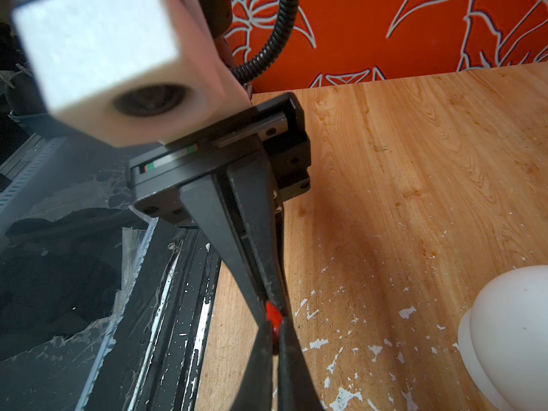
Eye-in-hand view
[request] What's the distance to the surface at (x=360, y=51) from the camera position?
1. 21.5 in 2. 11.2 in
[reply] 1
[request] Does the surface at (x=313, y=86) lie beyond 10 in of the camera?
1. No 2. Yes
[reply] 2
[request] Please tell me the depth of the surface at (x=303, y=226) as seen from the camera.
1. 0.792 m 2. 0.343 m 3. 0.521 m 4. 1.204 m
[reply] 2
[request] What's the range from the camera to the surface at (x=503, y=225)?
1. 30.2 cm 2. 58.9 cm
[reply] 1
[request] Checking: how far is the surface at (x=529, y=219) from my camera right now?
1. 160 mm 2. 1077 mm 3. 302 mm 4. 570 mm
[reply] 3
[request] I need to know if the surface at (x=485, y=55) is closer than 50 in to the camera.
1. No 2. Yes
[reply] 2
